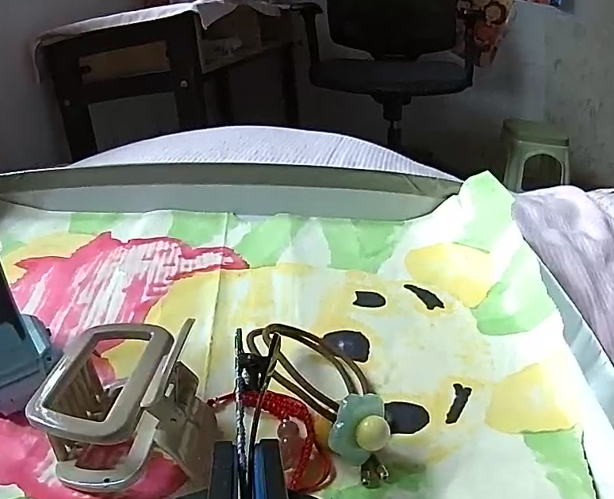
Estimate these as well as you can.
- Between point (331,178) and point (156,244), which is further from where the shot was taken?
- point (331,178)
- Can you measure point (216,368) to point (77,130)? Roughly is fine. Say it as you would aloud.
- one hundred four centimetres
- Is the separation between point (302,94) and the camera under 100 centimetres? Answer yes or no.
- no
- Can you measure point (156,244) to point (331,178)? Roughly is fine. Say it as you would aloud.
- twelve centimetres
